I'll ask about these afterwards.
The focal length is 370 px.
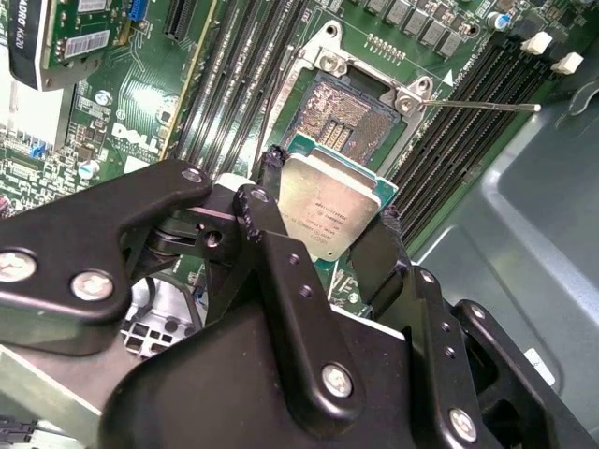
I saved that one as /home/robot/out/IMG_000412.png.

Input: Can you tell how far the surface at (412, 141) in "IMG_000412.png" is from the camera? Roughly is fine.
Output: 0.21 metres
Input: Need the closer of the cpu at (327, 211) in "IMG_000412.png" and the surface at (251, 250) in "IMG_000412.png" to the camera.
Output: the surface at (251, 250) in "IMG_000412.png"
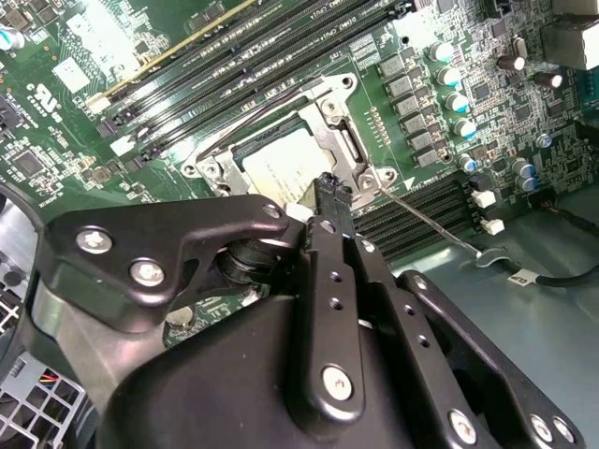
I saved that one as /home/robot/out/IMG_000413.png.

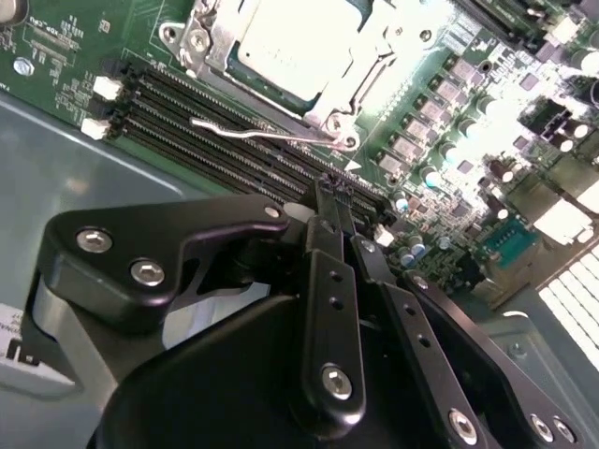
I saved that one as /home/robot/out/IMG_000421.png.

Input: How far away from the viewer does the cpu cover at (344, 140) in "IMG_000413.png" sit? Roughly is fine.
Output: 0.19 metres
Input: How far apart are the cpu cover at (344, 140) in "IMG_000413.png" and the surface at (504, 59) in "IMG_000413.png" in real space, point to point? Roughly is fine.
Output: 0.08 metres
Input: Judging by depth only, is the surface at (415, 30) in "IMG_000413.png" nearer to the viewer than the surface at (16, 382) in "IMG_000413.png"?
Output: yes
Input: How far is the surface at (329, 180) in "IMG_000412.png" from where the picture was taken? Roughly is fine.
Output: 0.14 metres
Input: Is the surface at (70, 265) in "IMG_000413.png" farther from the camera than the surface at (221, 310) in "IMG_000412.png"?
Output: no
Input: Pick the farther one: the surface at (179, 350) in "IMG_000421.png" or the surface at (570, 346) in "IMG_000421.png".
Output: the surface at (570, 346) in "IMG_000421.png"
